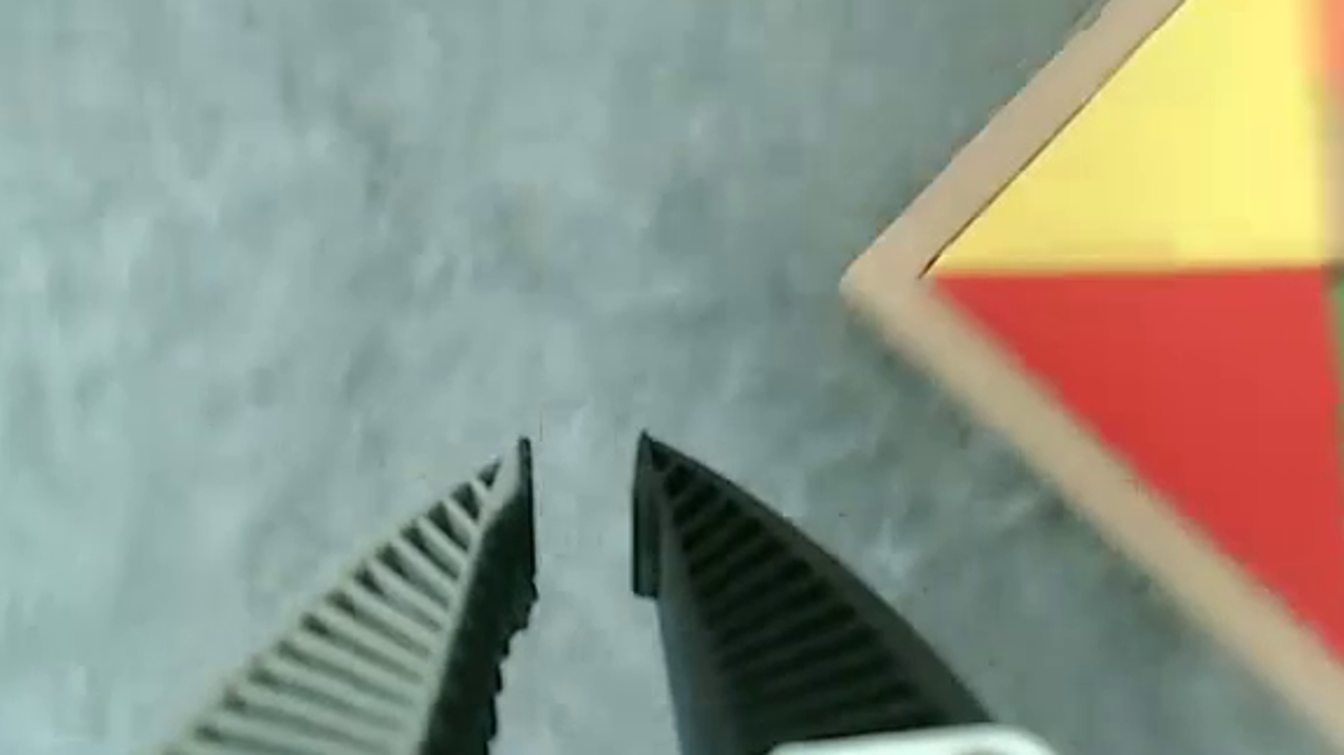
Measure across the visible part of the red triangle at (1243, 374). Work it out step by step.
Real span ≈ 4.6 cm
Endpoints: (1145, 480), (1324, 288)
Span in pixels = sqrt((1324 - 1145)^2 + (480 - 288)^2) = 262 px
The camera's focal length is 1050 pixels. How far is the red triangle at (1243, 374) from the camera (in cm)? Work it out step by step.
Distance = focal length * real span / span in pixels = 1050 * 4.6 / 262 = 18.4 cm
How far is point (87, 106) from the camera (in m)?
0.219
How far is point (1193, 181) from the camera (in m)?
0.188
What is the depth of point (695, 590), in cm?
10.0
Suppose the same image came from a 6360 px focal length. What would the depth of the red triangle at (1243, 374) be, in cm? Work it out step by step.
Distance = focal length * real span / span in pixels = 6360 * 4.6 / 262 = 111.7 cm
